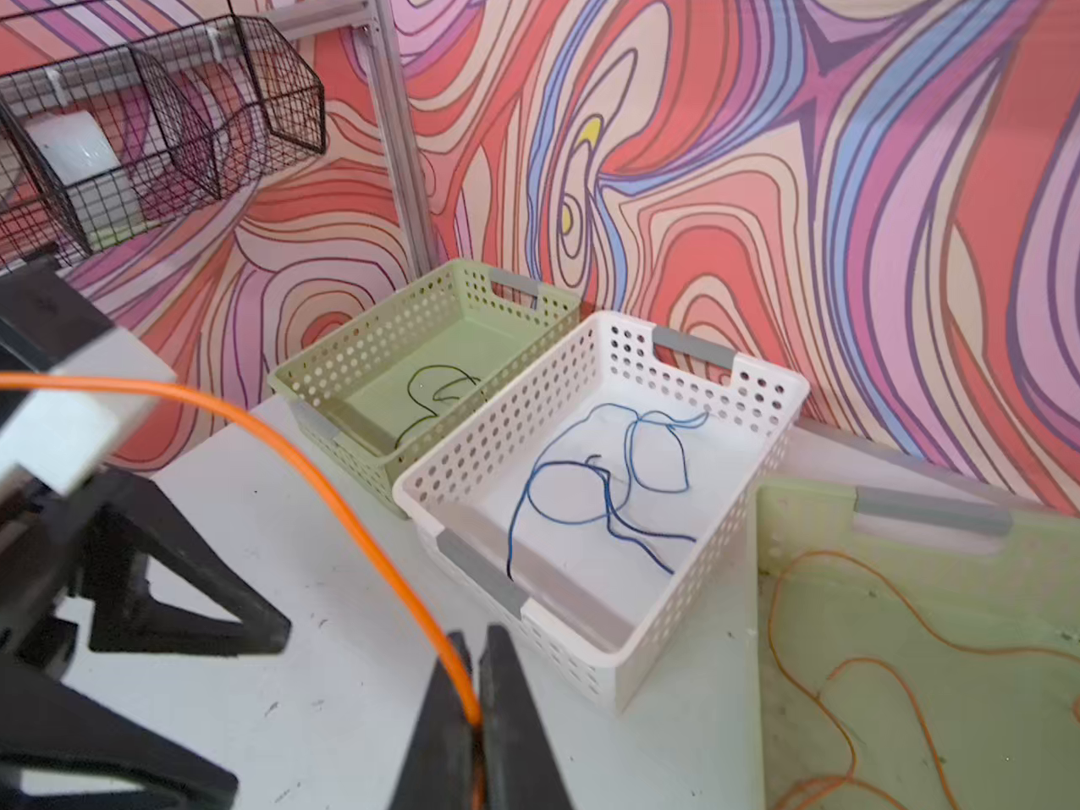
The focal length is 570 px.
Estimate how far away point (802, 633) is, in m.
0.388
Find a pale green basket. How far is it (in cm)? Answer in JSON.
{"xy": [1005, 576], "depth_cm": 36.0}
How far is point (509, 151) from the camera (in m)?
0.711
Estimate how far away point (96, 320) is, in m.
0.150
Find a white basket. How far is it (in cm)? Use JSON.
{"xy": [598, 608], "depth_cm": 42.6}
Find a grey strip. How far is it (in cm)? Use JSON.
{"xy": [509, 594], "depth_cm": 36.1}
